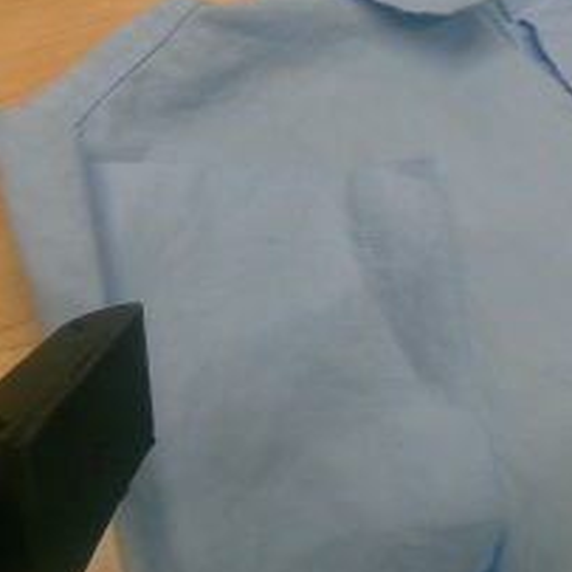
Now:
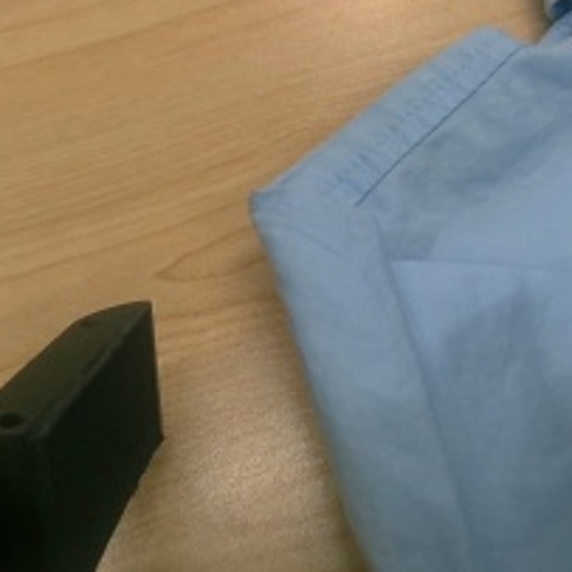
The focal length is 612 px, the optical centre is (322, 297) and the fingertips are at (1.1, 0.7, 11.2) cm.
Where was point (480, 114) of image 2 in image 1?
[174, 55]
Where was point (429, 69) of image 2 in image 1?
[132, 22]
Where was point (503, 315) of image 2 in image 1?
[181, 198]
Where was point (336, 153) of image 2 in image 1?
[62, 88]
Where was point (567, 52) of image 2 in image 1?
[241, 6]
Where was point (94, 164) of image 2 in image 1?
out of view
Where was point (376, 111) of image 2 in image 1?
[92, 55]
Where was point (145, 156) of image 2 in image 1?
out of view
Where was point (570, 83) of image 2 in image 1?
[250, 30]
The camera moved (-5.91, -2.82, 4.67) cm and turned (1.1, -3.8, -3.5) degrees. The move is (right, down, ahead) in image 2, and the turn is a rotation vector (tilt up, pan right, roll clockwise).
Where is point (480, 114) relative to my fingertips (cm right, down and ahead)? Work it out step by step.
In image 1: (174, 55)
Lens distortion: small
Without the rotation = (174, 55) rotated by (-1.1, 3.8, 3.5) degrees = (232, 64)
Shift in x = 232 - 480 = -248 px
Pixels from centre = 232 - 322 = -90 px
Depth = (focal length * move right - pixels from centre * move ahead) / shift = (612 * (-5.91) - (-90) * 4.67) / (-248) = (-3616.92 - (-420.3)) / (-248) = -3196.62 / (-248) = 12.9 cm
Right of the camera = (x - centre x) * depth / focal length = (480 - 322) * 12.9 / 612 = 3.3 cm
Down from the camera = (y - centre y) * depth / focal length = (114 - 297) * 12.9 / 612 = -3.9 cm
Offset = (right, down, depth) - fingertips = (3.3, -3.9, 12.9) - (1.1, 0.7, 11.2) = (2.2, -4.6, 1.7) cm
Between the fingers? no
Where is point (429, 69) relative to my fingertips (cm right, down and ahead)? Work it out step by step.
In image 1: (132, 22)
Lens distortion: small
Without the rotation = (132, 22) rotated by (-1.1, 3.8, 3.5) degrees = (193, 31)
Shift in x = 193 - 429 = -236 px
Pixels from centre = 193 - 322 = -129 px
Depth = (focal length * move right - pixels from centre * move ahead) / shift = (612 * (-5.91) - (-129) * 4.67) / (-236) = (-3616.92 - (-602.43)) / (-236) = -3014.49 / (-236) = 12.8 cm
Right of the camera = (x - centre x) * depth / focal length = (429 - 322) * 12.8 / 612 = 2.2 cm
Down from the camera = (y - centre y) * depth / focal length = (69 - 297) * 12.8 / 612 = -4.8 cm
Offset = (right, down, depth) - fingertips = (2.2, -4.8, 12.8) - (1.1, 0.7, 11.2) = (1.1, -5.5, 1.6) cm
Between the fingers? no
